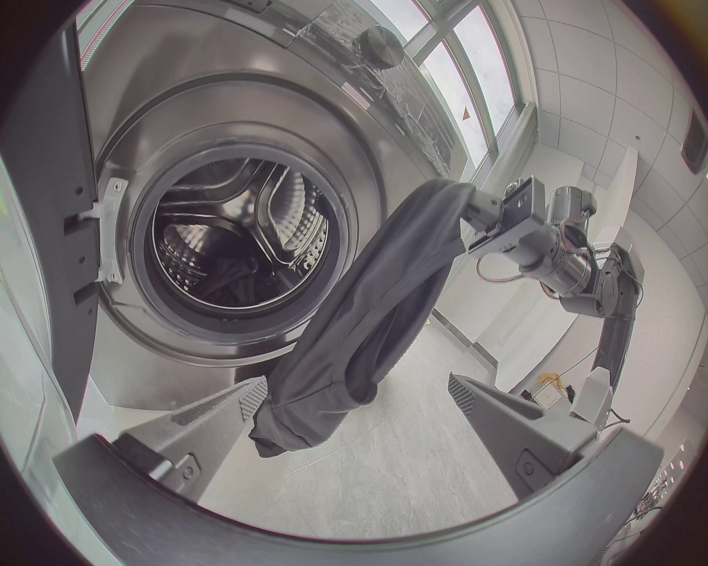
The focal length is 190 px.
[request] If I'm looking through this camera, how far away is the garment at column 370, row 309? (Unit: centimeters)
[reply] Somewhere near 16.6 centimeters.
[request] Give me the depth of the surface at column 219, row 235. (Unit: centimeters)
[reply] Looks like 43.9 centimeters.
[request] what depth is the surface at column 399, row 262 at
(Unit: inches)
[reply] Close to 6.1 inches.
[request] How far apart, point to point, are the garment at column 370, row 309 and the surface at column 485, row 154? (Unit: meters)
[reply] That's roughly 2.409 meters.
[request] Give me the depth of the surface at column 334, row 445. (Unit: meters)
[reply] Its depth is about 0.488 meters.
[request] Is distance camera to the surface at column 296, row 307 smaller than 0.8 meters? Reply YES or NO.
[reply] YES
